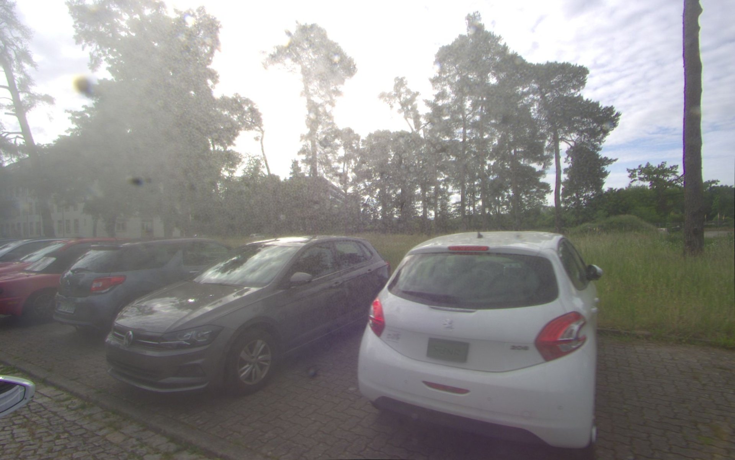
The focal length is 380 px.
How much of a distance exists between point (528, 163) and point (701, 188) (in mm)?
36360

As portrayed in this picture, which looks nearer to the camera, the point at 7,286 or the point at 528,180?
the point at 7,286

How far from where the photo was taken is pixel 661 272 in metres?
8.58

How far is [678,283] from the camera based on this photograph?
6.87 meters

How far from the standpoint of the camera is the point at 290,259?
4396 mm

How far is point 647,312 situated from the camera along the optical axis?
213 inches

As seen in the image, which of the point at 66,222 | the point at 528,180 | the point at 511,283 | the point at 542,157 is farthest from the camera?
the point at 66,222

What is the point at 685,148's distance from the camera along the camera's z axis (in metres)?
11.8

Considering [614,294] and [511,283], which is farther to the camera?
[614,294]

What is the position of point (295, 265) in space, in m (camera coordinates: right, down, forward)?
(-0.86, 0.32, 4.43)

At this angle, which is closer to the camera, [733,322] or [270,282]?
[270,282]

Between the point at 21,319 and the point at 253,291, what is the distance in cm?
606

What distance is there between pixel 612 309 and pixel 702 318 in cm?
103

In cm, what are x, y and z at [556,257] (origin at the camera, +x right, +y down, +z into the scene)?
(134, 14, 267)

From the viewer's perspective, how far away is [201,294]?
3.89 metres

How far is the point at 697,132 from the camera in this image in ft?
38.1

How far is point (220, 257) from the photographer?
5.08 metres

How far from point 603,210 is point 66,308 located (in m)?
88.6

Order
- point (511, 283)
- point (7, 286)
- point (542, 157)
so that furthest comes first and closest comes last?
point (542, 157)
point (7, 286)
point (511, 283)

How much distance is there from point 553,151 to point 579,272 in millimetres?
41041

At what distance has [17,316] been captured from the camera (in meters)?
7.22

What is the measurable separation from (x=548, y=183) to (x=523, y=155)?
5.39 meters

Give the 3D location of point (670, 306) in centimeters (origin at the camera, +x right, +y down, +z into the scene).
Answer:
(447, 99, 555)
